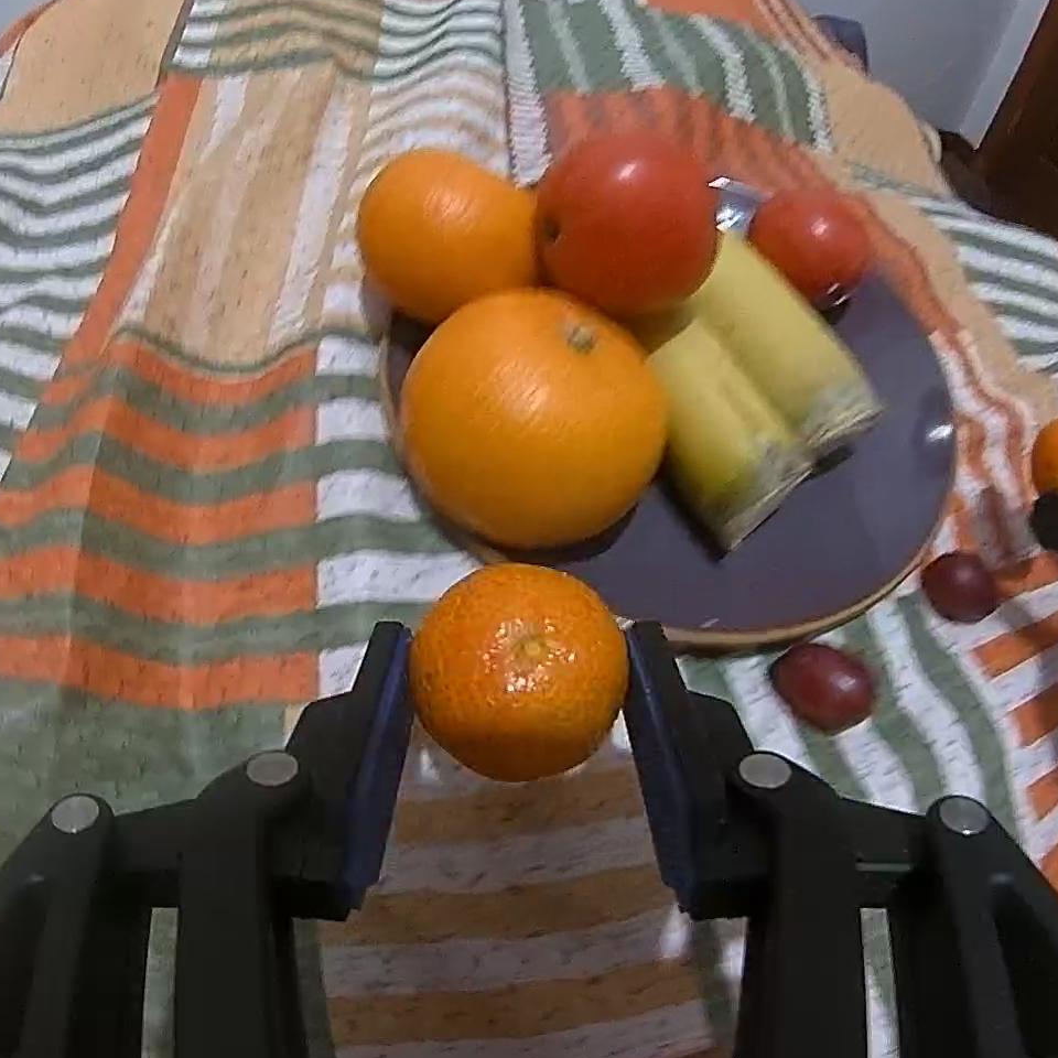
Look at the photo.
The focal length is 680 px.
(1) Locate a striped tablecloth with one point.
Solution: (x=101, y=443)
(2) Locate the big tomato and estimate the distance from the camera (cm).
Solution: (x=628, y=220), 15 centimetres
(3) What's the z-distance of the smaller tomato at (x=810, y=243) from the camera?
Solution: 21 centimetres.
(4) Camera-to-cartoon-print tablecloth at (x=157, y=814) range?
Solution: Not in the image.
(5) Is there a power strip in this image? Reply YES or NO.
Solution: NO.
(6) Do you have the mandarin in sight? Reply YES or NO.
Solution: YES.
